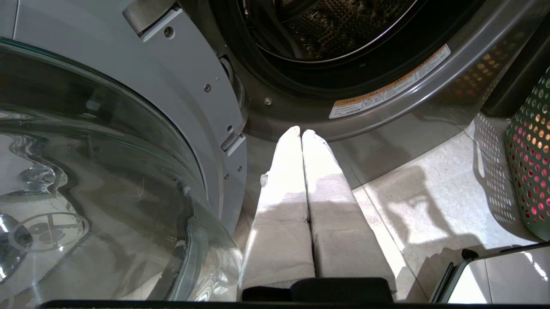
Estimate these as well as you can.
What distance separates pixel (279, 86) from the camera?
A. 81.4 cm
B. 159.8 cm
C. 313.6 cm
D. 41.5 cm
D. 41.5 cm
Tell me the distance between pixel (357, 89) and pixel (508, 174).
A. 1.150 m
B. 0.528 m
B. 0.528 m
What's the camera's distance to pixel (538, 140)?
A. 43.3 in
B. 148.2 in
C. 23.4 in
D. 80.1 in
C. 23.4 in
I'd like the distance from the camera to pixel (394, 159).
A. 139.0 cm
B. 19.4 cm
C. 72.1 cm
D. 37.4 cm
C. 72.1 cm
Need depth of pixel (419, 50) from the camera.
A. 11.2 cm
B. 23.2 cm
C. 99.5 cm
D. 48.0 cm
D. 48.0 cm
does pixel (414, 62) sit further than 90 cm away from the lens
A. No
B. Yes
A. No
